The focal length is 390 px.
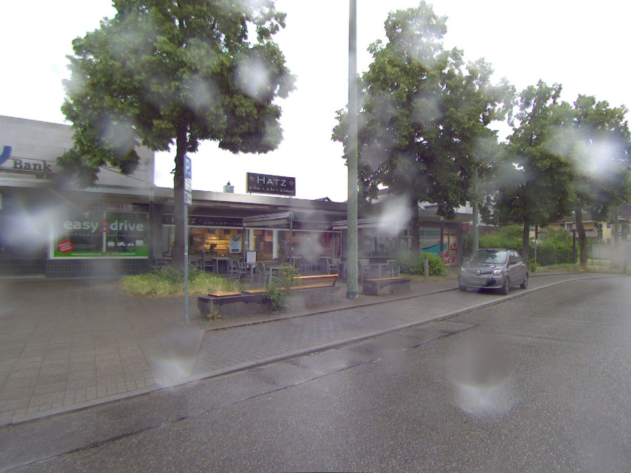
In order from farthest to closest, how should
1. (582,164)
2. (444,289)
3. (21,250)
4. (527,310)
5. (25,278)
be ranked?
(582,164)
(21,250)
(25,278)
(444,289)
(527,310)

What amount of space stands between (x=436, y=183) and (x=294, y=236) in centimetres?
1281

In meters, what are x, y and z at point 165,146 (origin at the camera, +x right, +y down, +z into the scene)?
(-4.45, -2.57, 11.74)

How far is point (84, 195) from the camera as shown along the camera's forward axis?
1733cm

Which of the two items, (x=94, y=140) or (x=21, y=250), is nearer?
(x=94, y=140)

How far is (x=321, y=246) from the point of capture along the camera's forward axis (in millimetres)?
26023

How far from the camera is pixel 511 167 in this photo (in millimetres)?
22654

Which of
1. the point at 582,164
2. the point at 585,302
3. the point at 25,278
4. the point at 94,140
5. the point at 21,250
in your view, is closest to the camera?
the point at 585,302

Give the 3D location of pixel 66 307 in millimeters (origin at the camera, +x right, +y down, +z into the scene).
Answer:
(-5680, 1565, 9041)

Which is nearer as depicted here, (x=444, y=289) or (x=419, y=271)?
(x=444, y=289)

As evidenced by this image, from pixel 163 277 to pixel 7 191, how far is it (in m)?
8.54

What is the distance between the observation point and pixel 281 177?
2118cm

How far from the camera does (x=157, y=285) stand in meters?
12.1

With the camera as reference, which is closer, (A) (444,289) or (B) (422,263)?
(A) (444,289)

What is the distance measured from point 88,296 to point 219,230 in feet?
51.2

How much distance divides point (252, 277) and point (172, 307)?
25.6 ft

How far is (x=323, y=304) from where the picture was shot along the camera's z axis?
1003 cm

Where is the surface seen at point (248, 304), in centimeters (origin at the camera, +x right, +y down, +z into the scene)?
(-149, 146, 872)

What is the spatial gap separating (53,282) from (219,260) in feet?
24.8

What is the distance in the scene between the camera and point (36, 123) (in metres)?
16.4

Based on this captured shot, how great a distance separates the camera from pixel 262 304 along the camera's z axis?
8.96m

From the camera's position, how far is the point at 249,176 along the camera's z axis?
20.2m

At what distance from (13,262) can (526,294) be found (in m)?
20.8
